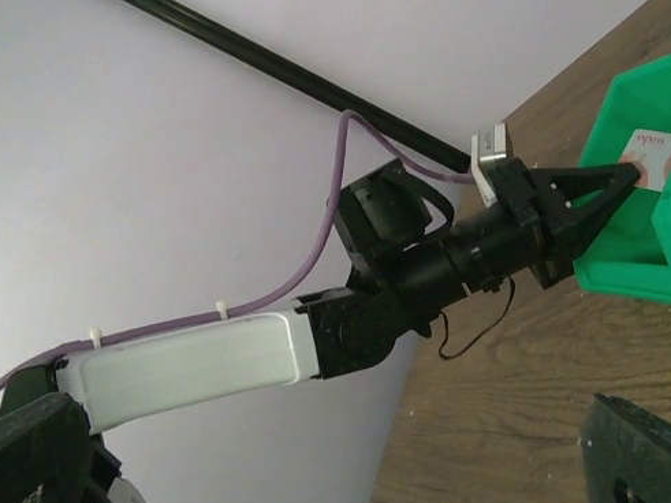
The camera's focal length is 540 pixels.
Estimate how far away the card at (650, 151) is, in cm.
42.1
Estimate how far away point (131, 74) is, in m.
0.88
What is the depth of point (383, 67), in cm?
88.5
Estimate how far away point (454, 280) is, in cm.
41.0
